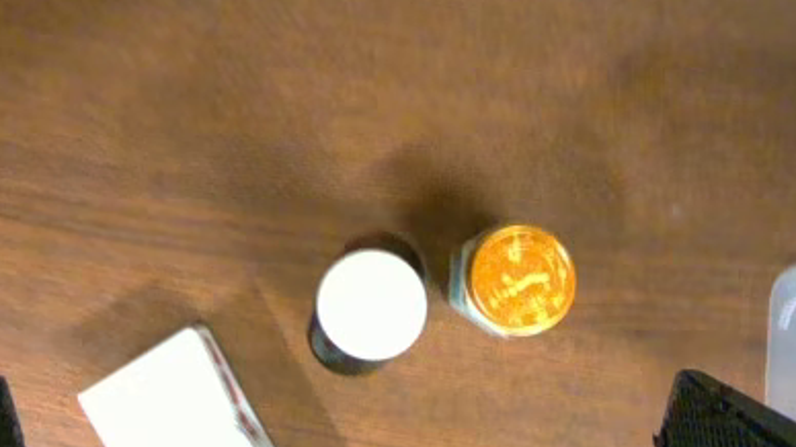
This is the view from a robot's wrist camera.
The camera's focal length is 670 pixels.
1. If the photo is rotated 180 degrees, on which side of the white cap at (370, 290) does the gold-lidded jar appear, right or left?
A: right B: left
B
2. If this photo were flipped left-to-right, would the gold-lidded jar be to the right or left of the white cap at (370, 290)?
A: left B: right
A
